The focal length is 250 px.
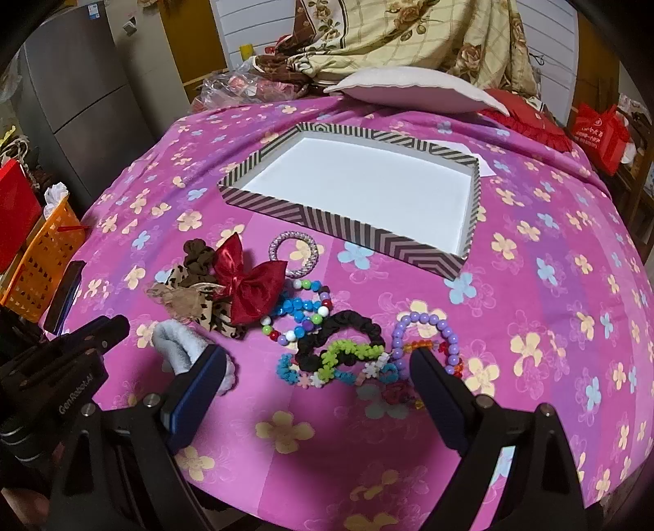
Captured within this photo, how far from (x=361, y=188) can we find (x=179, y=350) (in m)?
0.30

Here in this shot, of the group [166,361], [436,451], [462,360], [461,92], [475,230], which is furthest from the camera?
[461,92]

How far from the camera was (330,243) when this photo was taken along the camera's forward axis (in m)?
0.28

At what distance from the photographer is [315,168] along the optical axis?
0.37 m

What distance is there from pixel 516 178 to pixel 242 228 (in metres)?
0.48

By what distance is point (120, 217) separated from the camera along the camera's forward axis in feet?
1.24

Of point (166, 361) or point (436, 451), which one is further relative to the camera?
point (166, 361)

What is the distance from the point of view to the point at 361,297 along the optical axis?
0.773 ft

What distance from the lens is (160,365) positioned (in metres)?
0.22

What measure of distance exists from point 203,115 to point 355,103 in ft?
1.77

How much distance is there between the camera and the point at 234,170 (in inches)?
13.33

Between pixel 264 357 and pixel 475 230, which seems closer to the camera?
pixel 264 357

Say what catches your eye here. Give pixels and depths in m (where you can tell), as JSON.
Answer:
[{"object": "red bag", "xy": [599, 131]}, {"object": "pale pillow", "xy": [409, 92], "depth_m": 0.409}, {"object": "purple bead bracelet", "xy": [425, 327]}, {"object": "empty striped box", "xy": [368, 235], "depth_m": 0.246}, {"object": "black scrunchie", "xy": [343, 331], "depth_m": 0.219}, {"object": "white fluffy scrunchie", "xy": [180, 343], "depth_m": 0.186}]

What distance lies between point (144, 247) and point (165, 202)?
0.11 m

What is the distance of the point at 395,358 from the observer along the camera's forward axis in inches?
7.28

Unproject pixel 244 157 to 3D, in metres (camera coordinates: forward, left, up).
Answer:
(0.436, 0.140, 0.239)

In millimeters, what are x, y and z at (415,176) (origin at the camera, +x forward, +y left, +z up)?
(331, -149, 154)

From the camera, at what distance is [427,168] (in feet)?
1.11
